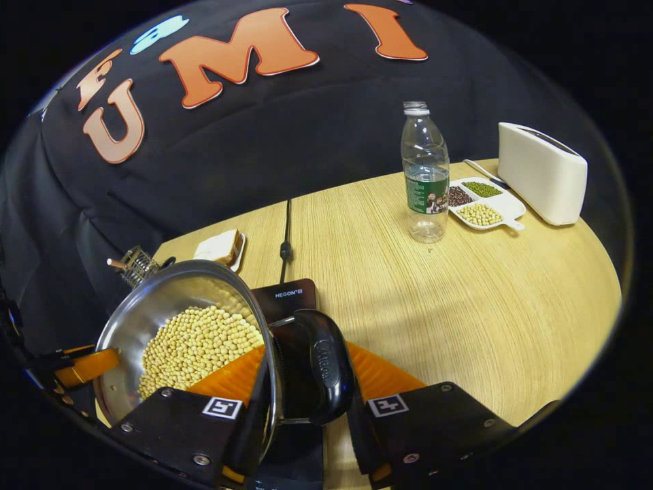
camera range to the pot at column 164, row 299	0.198 meters
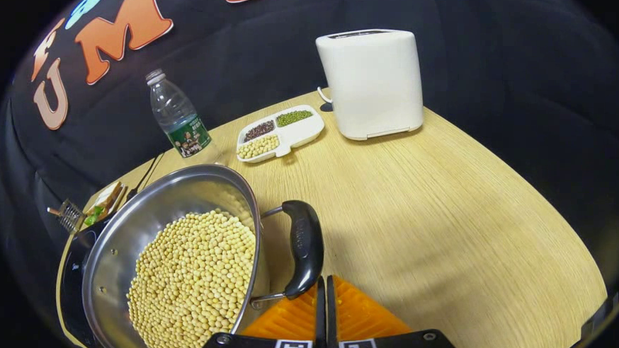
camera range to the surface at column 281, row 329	0.078 meters
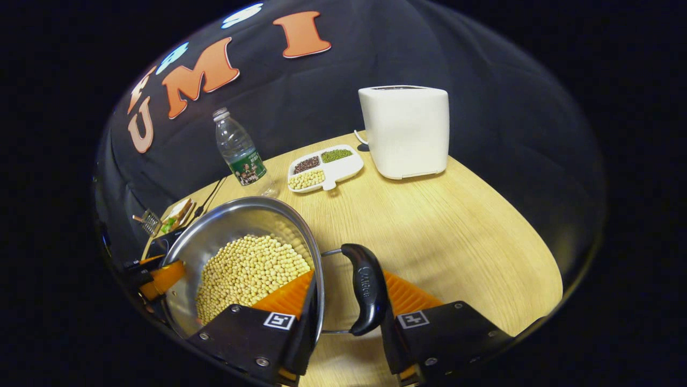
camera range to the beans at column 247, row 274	0.177 meters
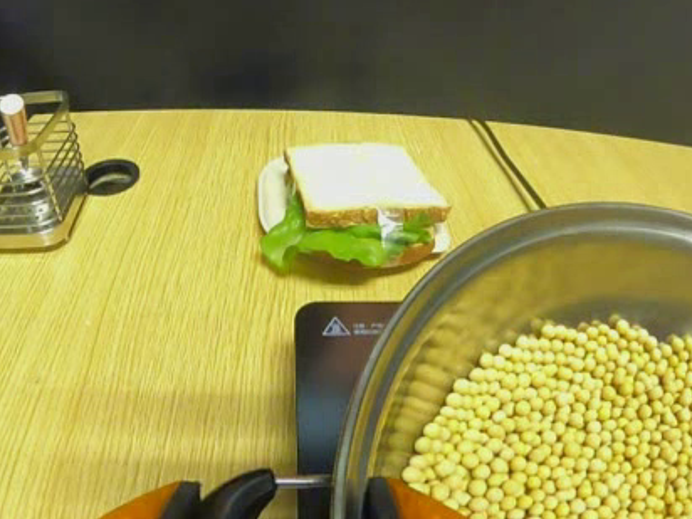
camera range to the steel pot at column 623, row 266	0.231 meters
